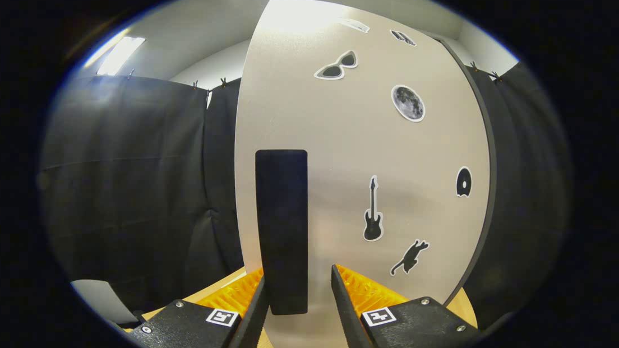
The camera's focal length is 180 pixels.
Please compute the straight-line distance between the spot at (424, 107) and the spot at (324, 140).
1: 124mm 2: 262mm 3: 552mm
1
depth from camera for the spot at (340, 123)
1: 285mm 2: 156mm 3: 519mm
2
Would you say the spot at (222, 183) or the spot at (424, 107) is farther from the camera?
1: the spot at (424, 107) 2: the spot at (222, 183)
2
Out of the spot at (324, 140) and the spot at (174, 138), which is closer in?
1: the spot at (174, 138) 2: the spot at (324, 140)
2
camera to the spot at (376, 170) distance pls
1: 158mm 2: 224mm
1
Estimate the distance from the camera to the spot at (386, 277).
1: 249mm 2: 401mm 3: 155mm 4: 645mm
3
dist the spot at (222, 183) to the spot at (340, 123)?
1: 629mm 2: 1253mm 3: 888mm
3
